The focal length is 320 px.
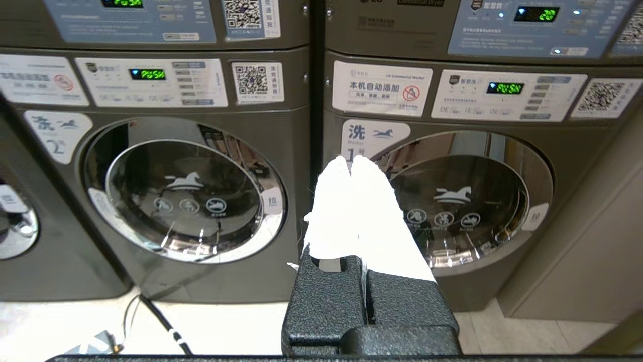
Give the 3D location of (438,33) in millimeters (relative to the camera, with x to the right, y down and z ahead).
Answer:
(204, -258, 566)

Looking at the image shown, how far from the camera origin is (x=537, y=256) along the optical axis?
105.2 centimetres

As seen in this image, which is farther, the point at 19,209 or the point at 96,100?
the point at 19,209

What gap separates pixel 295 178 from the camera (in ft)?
2.820

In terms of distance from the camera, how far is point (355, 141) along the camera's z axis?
0.738 metres

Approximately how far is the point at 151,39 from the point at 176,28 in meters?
0.054

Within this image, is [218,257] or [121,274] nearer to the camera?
[218,257]

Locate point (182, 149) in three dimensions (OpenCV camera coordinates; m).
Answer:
(-0.335, -0.078, 0.786)

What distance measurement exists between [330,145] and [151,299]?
100.3 cm

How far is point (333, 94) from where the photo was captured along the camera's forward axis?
26.71 inches

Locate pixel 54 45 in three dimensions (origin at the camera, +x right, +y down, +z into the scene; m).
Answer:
(-0.498, -0.253, 0.605)

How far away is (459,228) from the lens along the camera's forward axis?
0.916 m

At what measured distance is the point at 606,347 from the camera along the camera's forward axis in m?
0.686

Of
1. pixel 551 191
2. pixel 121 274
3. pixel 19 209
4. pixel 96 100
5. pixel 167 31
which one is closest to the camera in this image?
pixel 167 31

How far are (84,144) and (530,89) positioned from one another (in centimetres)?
98.0

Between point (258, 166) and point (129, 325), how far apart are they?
2.921 feet

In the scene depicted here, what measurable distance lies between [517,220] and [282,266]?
729 millimetres

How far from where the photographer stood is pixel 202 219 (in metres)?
0.954

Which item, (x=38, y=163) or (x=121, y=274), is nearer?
(x=38, y=163)

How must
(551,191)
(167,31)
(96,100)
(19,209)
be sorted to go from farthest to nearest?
(19,209) → (551,191) → (96,100) → (167,31)

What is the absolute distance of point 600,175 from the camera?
82.0 centimetres

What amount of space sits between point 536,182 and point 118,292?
1.458 m

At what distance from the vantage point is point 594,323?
4.070ft
